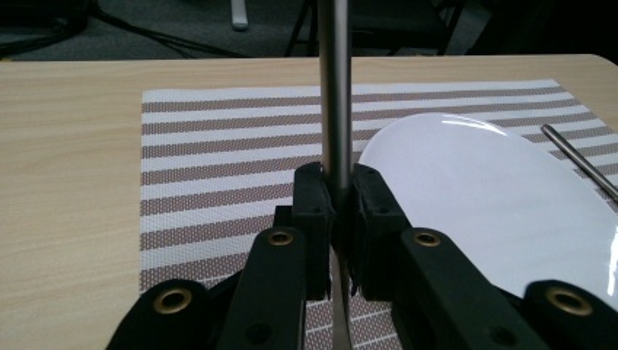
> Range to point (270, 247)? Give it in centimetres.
6.8 centimetres.
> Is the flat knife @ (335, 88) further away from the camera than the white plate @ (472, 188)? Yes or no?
No.
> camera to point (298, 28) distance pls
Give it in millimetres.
1077 millimetres.
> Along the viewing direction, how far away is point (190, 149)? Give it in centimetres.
22.6 centimetres.
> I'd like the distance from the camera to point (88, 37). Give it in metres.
1.316 metres.
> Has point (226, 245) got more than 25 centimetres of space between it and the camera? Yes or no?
No.
